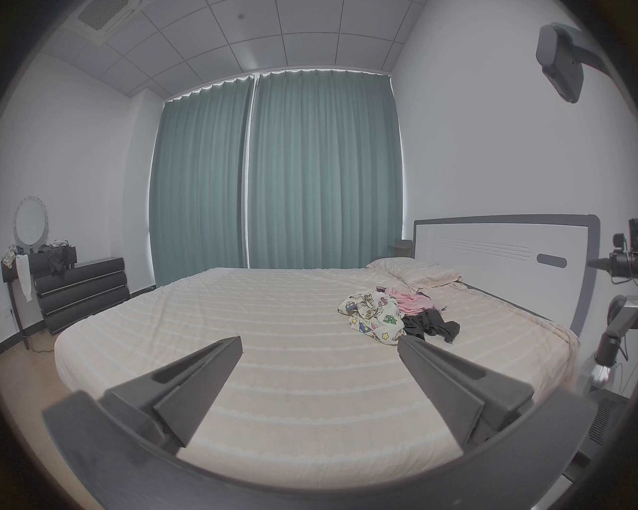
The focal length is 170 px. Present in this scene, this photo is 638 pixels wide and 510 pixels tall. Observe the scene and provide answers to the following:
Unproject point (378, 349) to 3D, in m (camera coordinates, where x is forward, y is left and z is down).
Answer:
(0.464, -0.182, 0.285)

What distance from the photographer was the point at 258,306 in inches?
30.15

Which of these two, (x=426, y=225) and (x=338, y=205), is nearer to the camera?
(x=426, y=225)

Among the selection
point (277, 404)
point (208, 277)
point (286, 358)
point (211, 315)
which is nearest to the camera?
point (277, 404)

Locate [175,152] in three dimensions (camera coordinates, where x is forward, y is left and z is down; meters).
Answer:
(1.680, 1.919, -1.373)

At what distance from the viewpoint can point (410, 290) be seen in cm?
92.4

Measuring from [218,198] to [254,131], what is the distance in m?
0.89

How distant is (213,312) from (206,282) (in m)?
0.55

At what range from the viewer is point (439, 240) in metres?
1.18

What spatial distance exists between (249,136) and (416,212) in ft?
6.65

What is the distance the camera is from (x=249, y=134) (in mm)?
1687

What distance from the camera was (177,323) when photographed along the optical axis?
53.9 cm

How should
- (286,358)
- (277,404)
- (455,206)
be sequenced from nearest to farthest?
(277,404)
(286,358)
(455,206)

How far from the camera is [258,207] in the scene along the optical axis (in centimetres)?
182.4

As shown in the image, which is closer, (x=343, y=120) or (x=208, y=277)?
(x=208, y=277)

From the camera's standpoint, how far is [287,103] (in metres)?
1.64

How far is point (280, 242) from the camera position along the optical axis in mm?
1887

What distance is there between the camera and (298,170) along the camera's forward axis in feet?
5.80

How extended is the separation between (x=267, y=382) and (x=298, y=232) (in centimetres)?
162.9

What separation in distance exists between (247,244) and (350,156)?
1517 mm

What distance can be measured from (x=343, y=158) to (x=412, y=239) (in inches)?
45.19

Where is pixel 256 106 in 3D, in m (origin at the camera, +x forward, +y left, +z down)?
(1.633, 0.766, -1.820)

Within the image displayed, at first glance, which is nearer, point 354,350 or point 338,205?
point 354,350
